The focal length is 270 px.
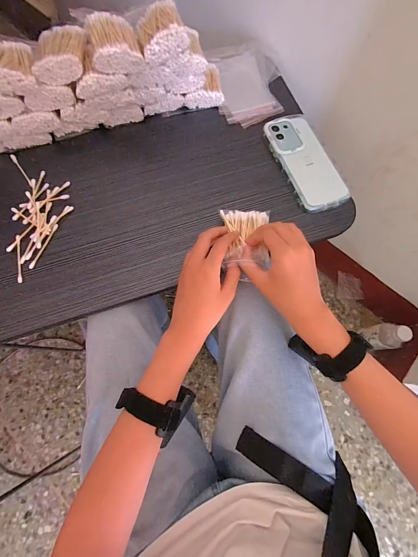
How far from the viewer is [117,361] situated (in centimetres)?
34.4

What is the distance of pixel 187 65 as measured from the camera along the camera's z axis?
38.0cm

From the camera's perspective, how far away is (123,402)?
28.4 centimetres

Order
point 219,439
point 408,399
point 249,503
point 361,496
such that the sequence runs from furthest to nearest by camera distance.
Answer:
point 361,496, point 219,439, point 249,503, point 408,399

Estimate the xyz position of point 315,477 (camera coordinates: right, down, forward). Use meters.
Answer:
(0.133, 0.248, 0.334)

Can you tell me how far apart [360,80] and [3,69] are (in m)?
0.500

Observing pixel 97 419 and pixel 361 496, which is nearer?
pixel 97 419

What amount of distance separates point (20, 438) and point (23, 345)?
25.1 cm

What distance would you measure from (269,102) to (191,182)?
19.7 centimetres

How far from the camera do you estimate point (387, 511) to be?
27.40 inches

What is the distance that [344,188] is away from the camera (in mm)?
397

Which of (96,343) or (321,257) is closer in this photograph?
(96,343)

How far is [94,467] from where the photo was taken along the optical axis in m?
0.261

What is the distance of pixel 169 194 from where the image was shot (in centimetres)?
40.8

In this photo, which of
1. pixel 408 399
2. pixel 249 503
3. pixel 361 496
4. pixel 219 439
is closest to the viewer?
pixel 408 399

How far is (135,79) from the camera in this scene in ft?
1.223

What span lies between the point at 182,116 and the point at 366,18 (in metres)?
0.288

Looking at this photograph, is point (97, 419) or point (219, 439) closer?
point (97, 419)

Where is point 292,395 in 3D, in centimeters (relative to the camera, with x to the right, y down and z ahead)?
(11.0, 15.5, 35.5)

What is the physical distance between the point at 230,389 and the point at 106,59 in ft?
1.490

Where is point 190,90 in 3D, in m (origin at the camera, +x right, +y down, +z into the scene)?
(-0.029, -0.295, 0.418)

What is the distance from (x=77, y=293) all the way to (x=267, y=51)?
0.523 m

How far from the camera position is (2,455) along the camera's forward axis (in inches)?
28.14
